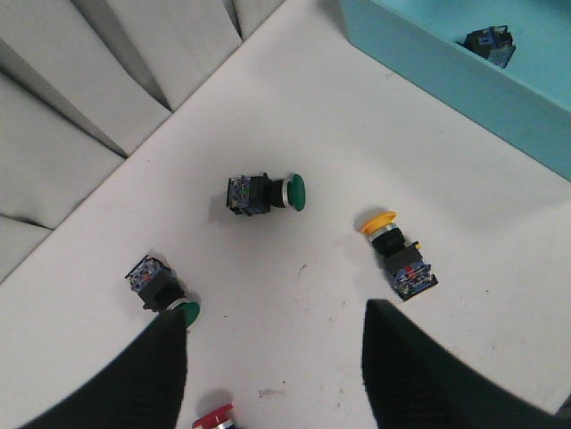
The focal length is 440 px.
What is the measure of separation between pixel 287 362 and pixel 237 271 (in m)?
0.10

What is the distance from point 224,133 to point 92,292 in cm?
22.7

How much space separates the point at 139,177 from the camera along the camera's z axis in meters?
0.51

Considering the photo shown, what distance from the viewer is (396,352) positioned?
0.295 ft

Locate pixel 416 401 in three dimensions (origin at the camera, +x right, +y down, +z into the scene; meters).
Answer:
(0.023, 0.037, 0.079)

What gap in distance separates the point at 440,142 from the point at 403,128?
4.0cm

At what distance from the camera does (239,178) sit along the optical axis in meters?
0.45

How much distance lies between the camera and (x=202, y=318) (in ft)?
1.44

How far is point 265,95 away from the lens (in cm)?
51.5

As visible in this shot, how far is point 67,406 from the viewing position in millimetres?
70

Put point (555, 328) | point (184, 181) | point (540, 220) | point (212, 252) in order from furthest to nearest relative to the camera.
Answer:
point (184, 181), point (212, 252), point (540, 220), point (555, 328)

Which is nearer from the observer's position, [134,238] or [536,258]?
[536,258]

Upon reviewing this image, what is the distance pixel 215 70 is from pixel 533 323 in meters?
0.43

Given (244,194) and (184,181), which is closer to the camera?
(244,194)

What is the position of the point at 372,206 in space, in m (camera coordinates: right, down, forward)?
(0.087, 0.012, 0.440)

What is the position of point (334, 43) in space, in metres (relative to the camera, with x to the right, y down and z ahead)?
(0.057, -0.178, 0.518)

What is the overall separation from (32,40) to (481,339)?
430 mm

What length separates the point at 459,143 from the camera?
442 millimetres

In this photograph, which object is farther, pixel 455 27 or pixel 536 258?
pixel 455 27

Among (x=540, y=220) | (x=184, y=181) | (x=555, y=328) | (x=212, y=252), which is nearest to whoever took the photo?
(x=555, y=328)

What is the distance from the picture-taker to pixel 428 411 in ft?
0.24

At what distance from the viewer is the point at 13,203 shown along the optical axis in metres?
0.45

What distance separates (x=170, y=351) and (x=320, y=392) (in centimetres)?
33.4
